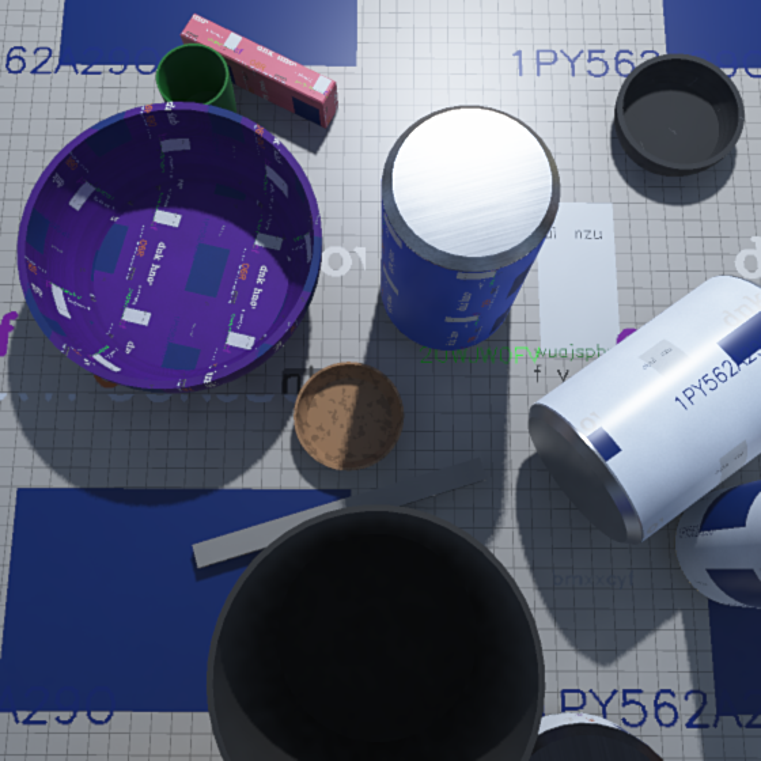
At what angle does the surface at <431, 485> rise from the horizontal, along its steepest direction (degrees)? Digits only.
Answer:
1
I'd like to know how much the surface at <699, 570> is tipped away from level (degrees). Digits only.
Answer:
90
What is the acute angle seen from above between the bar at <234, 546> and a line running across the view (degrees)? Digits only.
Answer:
17
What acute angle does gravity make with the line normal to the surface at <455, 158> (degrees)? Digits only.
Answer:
0
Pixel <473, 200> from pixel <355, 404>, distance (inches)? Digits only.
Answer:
5.4
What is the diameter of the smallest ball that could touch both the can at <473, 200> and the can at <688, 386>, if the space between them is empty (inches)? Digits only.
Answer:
1.6
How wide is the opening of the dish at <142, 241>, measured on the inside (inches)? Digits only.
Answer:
5.0
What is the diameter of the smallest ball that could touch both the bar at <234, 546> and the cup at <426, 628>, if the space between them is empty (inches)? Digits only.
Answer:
0.2
